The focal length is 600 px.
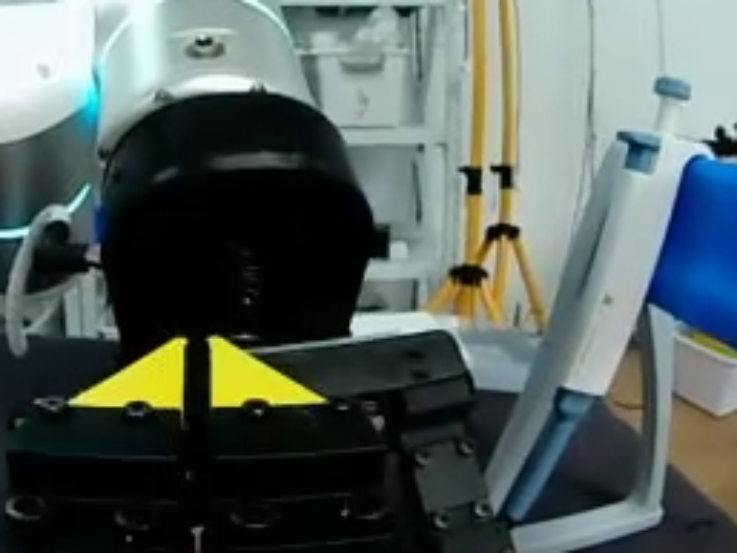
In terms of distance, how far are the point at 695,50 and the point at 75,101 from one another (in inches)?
119.01

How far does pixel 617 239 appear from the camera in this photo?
0.255m

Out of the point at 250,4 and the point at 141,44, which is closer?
the point at 141,44

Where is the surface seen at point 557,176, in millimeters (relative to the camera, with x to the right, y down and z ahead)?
(830, -385, 2514)

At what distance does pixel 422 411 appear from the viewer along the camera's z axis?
17.1cm

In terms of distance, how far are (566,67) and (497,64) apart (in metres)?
0.362

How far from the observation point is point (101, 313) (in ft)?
6.083

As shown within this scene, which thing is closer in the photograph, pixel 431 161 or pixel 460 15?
pixel 460 15

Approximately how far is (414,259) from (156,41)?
1.753m

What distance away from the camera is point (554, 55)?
2.371 meters

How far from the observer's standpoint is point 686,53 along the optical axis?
2512 mm

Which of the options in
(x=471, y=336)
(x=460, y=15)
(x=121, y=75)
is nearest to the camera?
(x=121, y=75)

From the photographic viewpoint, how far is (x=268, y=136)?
0.424 feet

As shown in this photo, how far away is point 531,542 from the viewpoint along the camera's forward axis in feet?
1.241

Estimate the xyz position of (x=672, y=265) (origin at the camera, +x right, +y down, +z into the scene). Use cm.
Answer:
(14.2, 0.3, 25.7)

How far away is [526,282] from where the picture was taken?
85.44 inches

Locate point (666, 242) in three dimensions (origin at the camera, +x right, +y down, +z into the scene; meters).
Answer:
(0.142, -0.007, 0.262)

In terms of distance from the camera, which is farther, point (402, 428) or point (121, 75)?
point (121, 75)

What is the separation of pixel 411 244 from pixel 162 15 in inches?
75.03

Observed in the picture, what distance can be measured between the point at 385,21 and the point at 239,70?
1492 mm

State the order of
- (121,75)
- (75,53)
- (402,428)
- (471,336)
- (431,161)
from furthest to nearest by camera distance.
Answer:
1. (431,161)
2. (471,336)
3. (75,53)
4. (121,75)
5. (402,428)

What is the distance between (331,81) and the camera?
1.686 meters

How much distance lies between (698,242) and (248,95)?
209 mm
